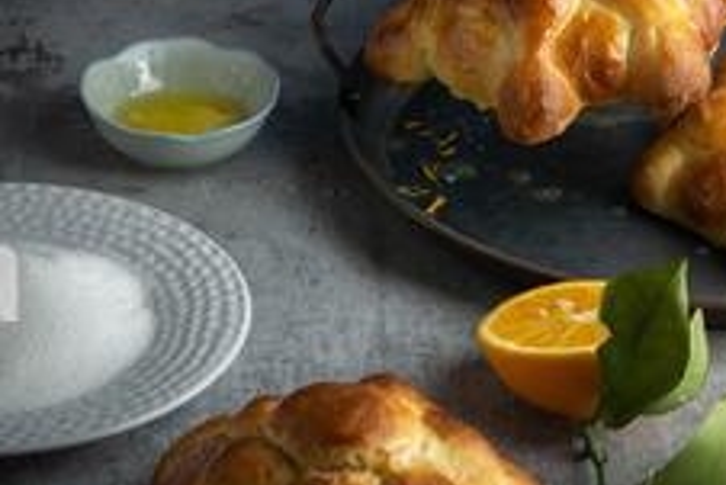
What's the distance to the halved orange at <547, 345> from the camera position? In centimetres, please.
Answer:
92.9
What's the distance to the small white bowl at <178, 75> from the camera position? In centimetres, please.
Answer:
111.9
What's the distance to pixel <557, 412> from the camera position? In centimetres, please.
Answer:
93.5
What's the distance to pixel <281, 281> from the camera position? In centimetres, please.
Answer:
100.5
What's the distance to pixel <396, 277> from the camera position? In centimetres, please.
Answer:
101.0
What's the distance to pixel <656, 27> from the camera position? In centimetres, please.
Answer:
103.2
